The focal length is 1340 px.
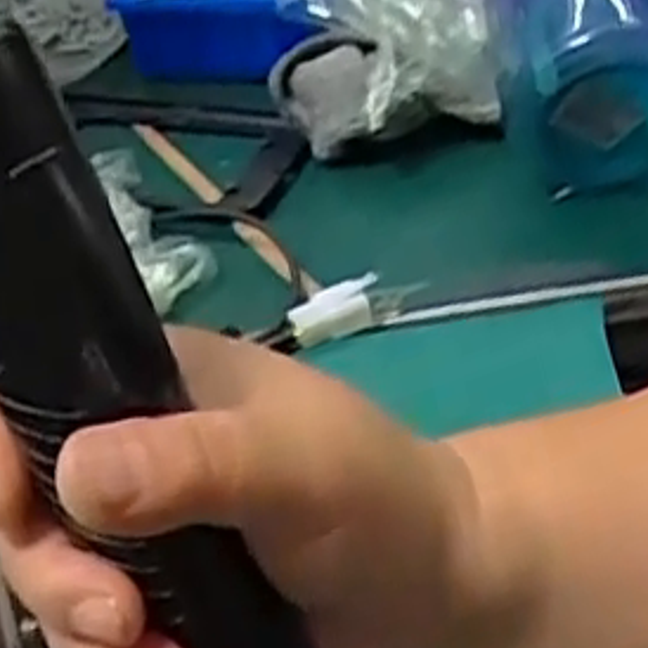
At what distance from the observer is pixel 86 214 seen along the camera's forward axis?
0.268 meters

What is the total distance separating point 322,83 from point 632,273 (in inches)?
6.81

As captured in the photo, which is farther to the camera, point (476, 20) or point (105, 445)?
point (476, 20)

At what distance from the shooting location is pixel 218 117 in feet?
2.201

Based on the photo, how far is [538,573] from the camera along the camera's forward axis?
0.324 m

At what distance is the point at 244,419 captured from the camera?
280mm

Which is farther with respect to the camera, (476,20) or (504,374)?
(476,20)

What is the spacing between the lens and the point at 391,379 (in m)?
0.527

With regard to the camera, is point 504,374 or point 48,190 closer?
point 48,190

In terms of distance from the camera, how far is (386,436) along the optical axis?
0.310m

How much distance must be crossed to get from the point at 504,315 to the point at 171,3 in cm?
27.5

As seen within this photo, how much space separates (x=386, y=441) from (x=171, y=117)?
405 millimetres

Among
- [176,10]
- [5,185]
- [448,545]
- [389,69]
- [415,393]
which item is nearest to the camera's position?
[5,185]

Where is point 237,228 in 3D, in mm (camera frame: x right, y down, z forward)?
(-38, -43, 594)

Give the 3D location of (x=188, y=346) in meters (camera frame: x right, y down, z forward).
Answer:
(-0.032, 0.005, 0.311)

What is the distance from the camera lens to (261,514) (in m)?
0.275

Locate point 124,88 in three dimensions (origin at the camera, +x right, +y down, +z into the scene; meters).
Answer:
(-0.106, -0.125, 0.704)

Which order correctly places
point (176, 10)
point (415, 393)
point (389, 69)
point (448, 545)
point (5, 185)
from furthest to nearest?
point (176, 10), point (389, 69), point (415, 393), point (448, 545), point (5, 185)

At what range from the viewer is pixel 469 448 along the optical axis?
33.7cm

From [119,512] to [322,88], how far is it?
38.3 centimetres

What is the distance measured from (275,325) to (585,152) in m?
0.147

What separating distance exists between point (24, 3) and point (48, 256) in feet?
1.870

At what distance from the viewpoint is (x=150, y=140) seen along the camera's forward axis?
0.691 m
